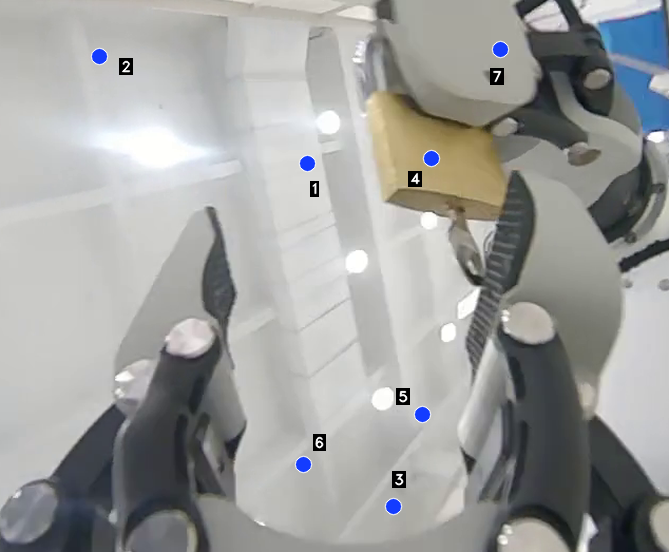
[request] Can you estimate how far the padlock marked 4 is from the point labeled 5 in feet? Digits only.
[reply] 18.5
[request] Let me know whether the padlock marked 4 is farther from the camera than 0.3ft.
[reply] yep
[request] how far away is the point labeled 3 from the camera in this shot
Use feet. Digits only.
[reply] 16.5
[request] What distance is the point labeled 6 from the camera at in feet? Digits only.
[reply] 14.0
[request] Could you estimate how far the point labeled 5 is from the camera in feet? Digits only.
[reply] 18.1
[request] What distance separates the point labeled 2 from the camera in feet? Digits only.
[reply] 9.6
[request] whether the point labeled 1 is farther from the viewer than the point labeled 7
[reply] yep
